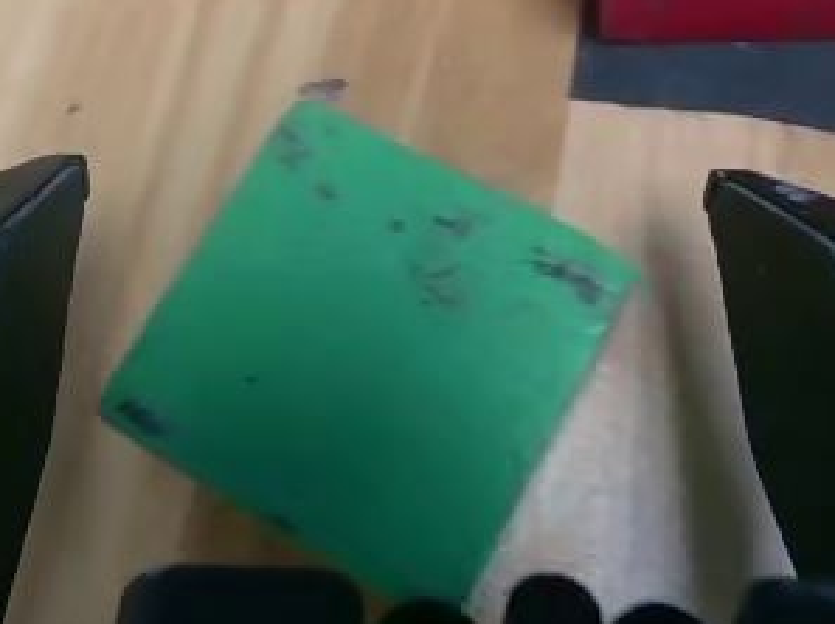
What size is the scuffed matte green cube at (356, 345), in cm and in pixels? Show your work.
True size ≈ 3.9 cm
Edge pixels: (191, 257), (543, 446)
Size in the image = √((543 - 191)² + (446 - 257)²) = 400 px
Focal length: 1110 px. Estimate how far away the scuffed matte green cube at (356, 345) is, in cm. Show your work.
Depth = focal length × true size / size in the image = 1110 × 3.9 / 400 = 10.8 cm
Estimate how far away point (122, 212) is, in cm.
16.2
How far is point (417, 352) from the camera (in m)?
0.11
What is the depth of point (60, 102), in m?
0.17
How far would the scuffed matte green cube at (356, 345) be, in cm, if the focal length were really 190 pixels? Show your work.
Depth = focal length × true size / size in the image = 190 × 3.9 / 400 = 1.9 cm
